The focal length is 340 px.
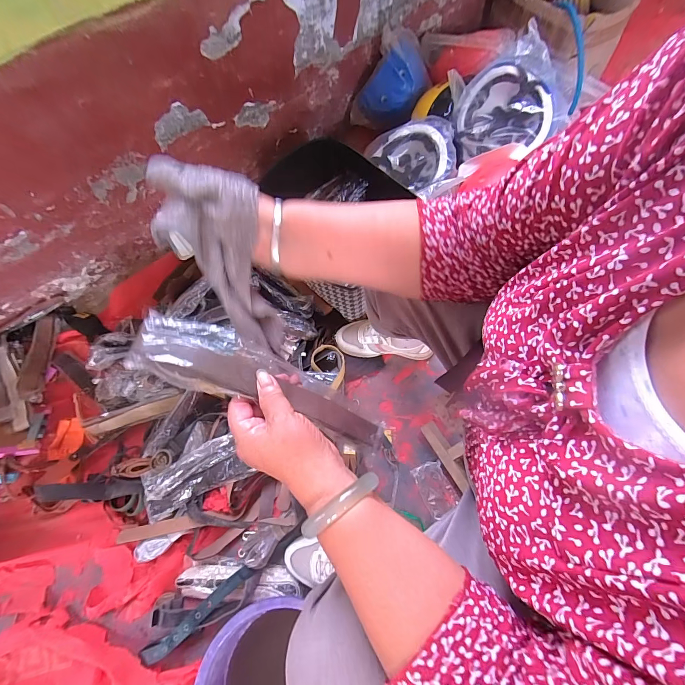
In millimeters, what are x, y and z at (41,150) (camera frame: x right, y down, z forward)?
(-621, -398, 694)

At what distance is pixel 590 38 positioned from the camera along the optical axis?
2.953ft

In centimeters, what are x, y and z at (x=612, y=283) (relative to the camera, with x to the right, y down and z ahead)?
(15.7, -3.4, 19.6)

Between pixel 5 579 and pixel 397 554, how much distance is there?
0.98 meters

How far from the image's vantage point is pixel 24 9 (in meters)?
0.56

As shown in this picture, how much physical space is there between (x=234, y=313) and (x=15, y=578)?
2.970 ft

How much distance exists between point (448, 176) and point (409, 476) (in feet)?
2.46

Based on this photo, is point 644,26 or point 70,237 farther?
point 644,26

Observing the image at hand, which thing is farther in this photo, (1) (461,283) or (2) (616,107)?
(1) (461,283)

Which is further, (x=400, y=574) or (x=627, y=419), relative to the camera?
(x=400, y=574)

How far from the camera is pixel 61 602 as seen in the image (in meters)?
0.72

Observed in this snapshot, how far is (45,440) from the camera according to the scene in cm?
82.0

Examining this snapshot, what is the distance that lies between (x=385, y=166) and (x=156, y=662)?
1244mm

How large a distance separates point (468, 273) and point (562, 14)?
1.10m

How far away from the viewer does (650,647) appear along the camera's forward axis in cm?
15.5

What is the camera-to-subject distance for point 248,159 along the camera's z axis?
0.99 meters

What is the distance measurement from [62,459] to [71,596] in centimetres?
28.9

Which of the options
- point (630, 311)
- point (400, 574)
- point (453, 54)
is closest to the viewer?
point (630, 311)

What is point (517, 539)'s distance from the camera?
0.24m

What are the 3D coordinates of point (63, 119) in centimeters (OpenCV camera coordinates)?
(-56.4, -45.1, 67.9)

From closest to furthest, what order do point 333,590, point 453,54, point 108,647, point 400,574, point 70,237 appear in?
point 400,574 → point 333,590 → point 108,647 → point 70,237 → point 453,54

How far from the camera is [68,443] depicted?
2.703ft

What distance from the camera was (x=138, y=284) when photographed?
95.8 centimetres
